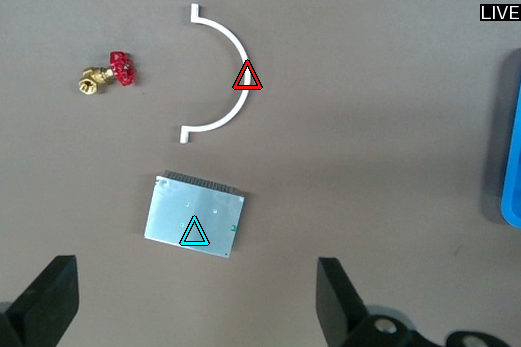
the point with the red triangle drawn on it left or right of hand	right
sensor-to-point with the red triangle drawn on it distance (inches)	22.5
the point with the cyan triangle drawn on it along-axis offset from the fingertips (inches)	16.7
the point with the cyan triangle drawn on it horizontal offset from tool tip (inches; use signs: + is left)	1.2
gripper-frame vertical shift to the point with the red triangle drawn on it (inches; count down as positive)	-3.9
